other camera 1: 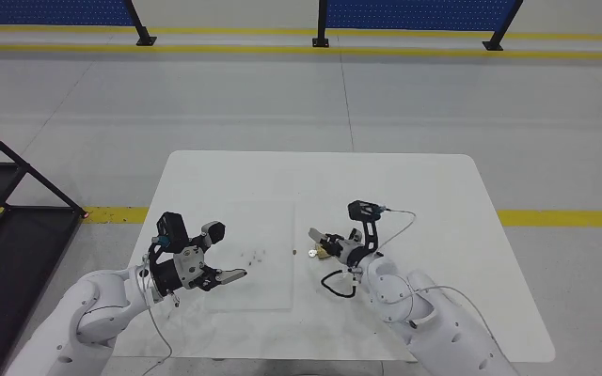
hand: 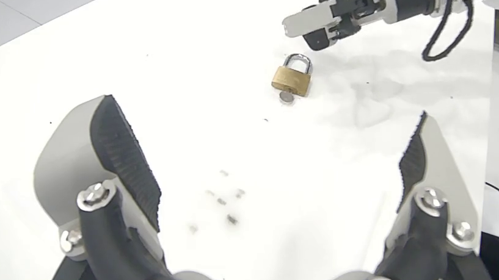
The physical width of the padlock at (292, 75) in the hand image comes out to 4.2 centimetres.
